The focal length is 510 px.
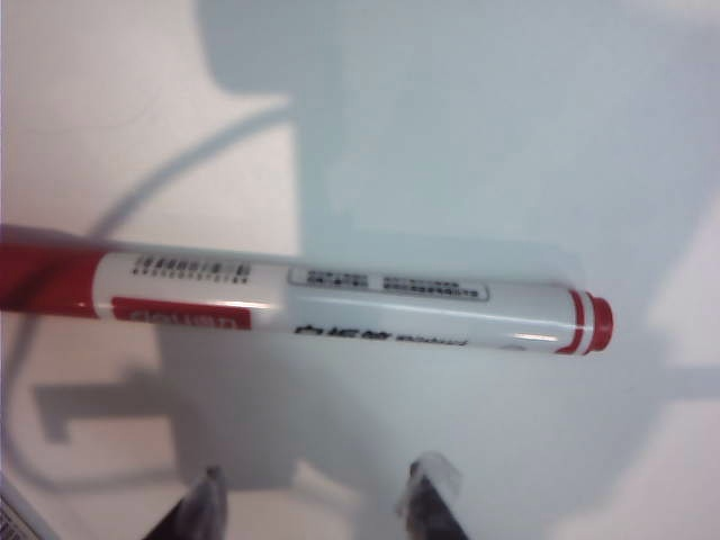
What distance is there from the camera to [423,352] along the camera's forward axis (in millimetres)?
132

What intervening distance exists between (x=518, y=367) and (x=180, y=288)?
0.09 m

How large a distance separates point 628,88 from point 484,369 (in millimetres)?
74

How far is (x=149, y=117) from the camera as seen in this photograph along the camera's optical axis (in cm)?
10.8

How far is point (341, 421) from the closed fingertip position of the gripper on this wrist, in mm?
43

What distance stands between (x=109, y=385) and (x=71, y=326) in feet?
0.06

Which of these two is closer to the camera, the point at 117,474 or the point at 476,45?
the point at 476,45

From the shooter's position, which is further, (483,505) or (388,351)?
(483,505)

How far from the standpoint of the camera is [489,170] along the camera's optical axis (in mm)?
115

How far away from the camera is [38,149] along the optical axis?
0.11 metres

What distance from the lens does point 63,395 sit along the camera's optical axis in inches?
5.14

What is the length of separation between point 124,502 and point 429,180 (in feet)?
0.40

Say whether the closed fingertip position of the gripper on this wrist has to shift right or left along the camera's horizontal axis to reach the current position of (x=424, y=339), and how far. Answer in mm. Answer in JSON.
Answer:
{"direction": "right", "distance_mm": 22}

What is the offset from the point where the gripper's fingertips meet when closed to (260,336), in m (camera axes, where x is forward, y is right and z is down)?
(0.032, -0.018, -0.020)

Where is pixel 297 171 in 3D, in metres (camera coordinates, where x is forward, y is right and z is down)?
(0.113, -0.015, -0.021)

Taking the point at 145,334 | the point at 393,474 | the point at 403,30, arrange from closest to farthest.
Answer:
the point at 403,30 → the point at 145,334 → the point at 393,474

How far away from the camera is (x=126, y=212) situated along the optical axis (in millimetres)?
114

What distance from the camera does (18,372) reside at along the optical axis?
128 millimetres

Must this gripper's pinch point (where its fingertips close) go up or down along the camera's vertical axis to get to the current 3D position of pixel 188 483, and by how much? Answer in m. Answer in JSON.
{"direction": "down", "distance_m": 0.023}

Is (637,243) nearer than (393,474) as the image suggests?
Yes

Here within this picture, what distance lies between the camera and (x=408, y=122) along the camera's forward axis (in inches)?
4.35

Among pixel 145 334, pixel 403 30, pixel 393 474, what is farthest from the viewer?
pixel 393 474

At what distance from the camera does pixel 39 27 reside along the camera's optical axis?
10.0 cm

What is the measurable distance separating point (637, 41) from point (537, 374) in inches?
3.20

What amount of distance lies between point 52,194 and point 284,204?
5.0cm

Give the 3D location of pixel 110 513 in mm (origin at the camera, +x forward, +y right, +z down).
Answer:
(146, -73, 70)

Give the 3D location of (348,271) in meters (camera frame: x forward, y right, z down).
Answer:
(0.123, -0.004, 0.001)
